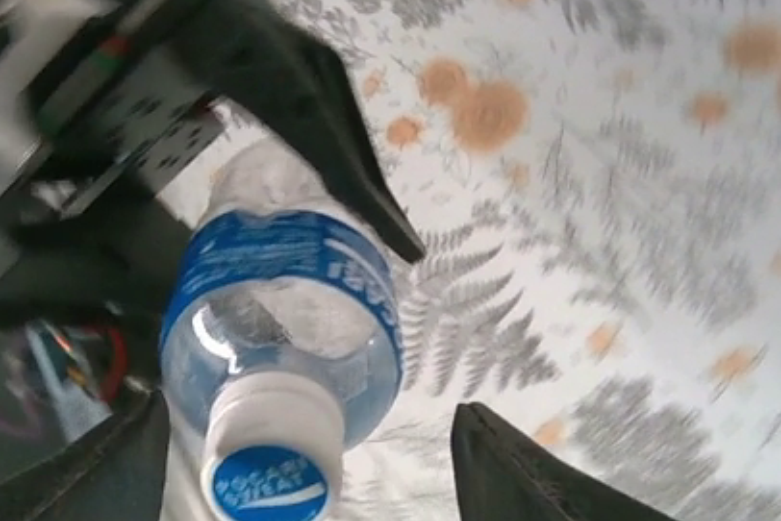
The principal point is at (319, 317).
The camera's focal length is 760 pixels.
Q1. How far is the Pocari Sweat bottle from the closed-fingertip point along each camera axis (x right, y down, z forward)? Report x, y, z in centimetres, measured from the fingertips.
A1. (-0.8, -1.5, 3.1)

